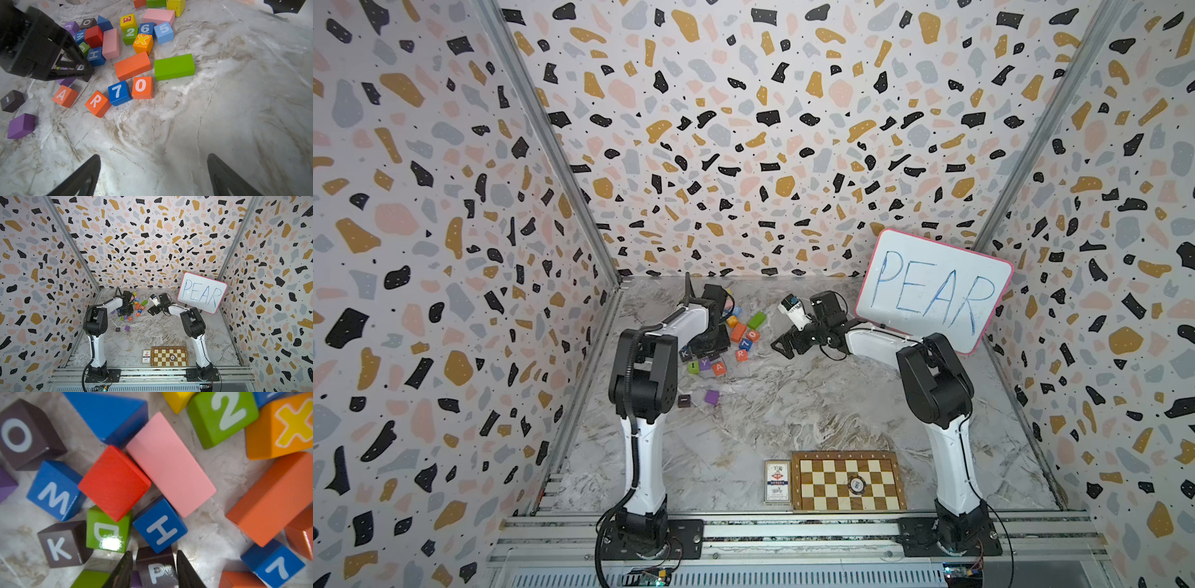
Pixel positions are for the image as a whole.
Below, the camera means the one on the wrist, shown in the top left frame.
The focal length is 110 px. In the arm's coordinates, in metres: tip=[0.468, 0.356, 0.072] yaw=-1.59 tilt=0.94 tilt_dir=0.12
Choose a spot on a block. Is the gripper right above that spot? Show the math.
Block: at (65, 96)
Where the gripper would land: (161, 158)
Gap right in the picture ≈ -0.160 m
Gap up in the picture ≈ 0.085 m
Picture right, in the arm's axes = (cos(yaw), sin(yaw)) = (cos(-1.59), sin(-1.59)) = (-0.019, -1.000)
Picture up, in the arm's axes = (-sin(yaw), cos(yaw)) = (1.000, -0.019)
Move = gap right · picture right + gap up · picture up = -0.160 · (-0.019, -1.000) + 0.085 · (1.000, -0.019) = (0.088, 0.158) m
New position = tip + move = (0.468, 0.356) + (0.088, 0.158) = (0.556, 0.514) m
Length of the move = √(0.088² + 0.158²) = 0.181 m
Lined up (within 0.02 m)? 0.181 ≥ 0.02, so no
